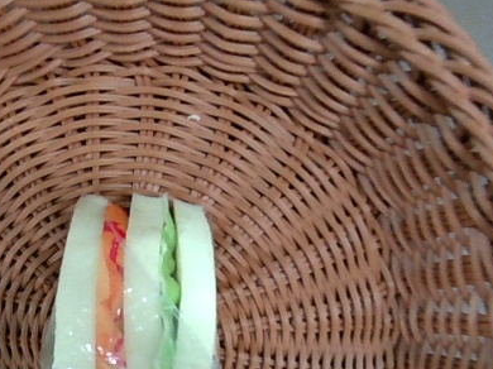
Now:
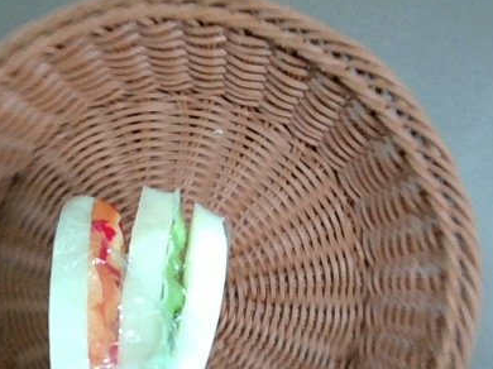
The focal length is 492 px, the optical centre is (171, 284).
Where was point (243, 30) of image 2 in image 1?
out of view
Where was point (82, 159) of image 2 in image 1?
[6, 157]
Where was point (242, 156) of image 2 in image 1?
[227, 150]
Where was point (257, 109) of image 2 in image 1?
[246, 86]
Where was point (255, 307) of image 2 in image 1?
[249, 361]
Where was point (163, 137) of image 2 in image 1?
[117, 125]
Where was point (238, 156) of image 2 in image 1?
[222, 151]
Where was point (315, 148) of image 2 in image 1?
[327, 140]
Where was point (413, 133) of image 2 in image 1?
[479, 106]
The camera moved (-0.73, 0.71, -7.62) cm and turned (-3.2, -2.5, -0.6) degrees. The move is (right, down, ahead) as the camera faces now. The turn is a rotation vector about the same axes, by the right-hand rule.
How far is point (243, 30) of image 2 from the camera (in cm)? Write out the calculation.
Match in image 1: out of view, so can't triangulate
Estimated depth ≈ 21.3 cm
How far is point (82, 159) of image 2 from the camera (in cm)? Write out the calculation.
Match in image 1: (6, 157)
Lens distortion: small
Without the rotation = (6, 157) rotated by (3.2, 2.5, 0.6) degrees = (29, 128)
Disparity in x = 29 - 82 = -53 px
Pixels from centre = 29 - 171 = -142 px
Depth = (focal length × move right - pixels from centre × move ahead) / disparity = (492 × (-0.73) - (-142) × (-7.62)) / (-53) = (-359.16 - 1082.04) / (-53) = -1441.2 / (-53) = 27.2 cm
